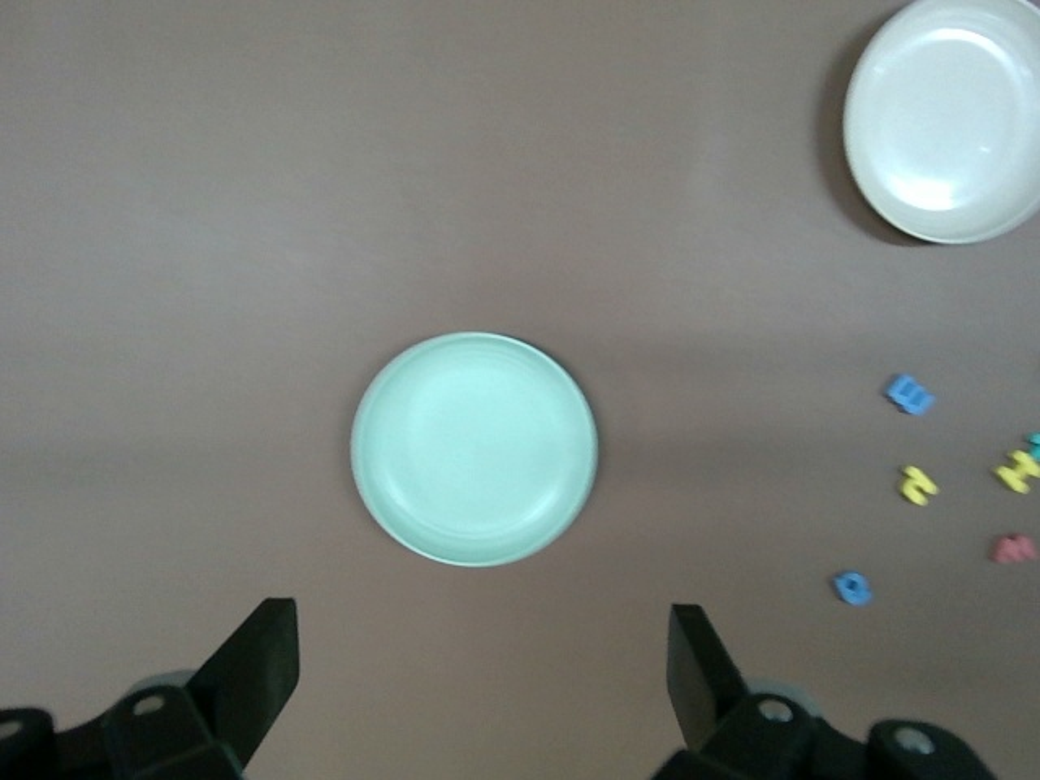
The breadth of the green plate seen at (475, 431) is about twenty centimetres.
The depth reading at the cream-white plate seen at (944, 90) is fifty-three centimetres.
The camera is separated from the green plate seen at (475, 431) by fifty-four centimetres.
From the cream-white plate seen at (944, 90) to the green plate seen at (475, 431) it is forty-nine centimetres.
